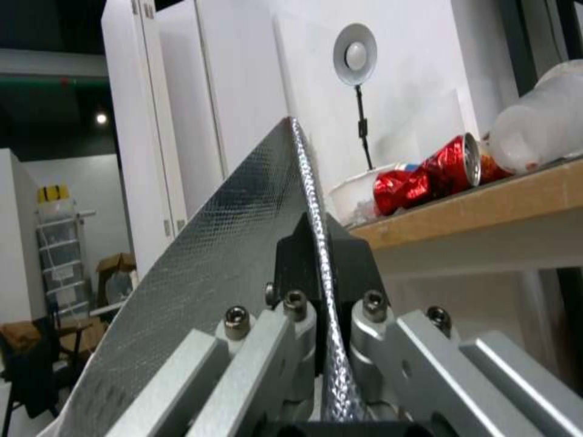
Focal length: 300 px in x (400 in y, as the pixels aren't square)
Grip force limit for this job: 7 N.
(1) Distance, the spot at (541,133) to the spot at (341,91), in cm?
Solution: 104.3 centimeters
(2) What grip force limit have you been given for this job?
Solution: My grip force limit for this job is 7 N.
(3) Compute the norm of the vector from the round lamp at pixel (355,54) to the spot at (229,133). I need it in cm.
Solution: 79.3 centimeters
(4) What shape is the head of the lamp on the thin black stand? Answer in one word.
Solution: Round
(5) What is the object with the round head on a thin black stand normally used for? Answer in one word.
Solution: Lighting
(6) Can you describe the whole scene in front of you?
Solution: My metal gripper is in the foreground, with a silvery, textured sheet between its jaws. To the right, a wooden-edged surface holds a crushed red can, a white container and a translucent plastic cup, with a lamp behind them. White panels stand in the middle, and the room on the left has stacked plastic drawers or bins.
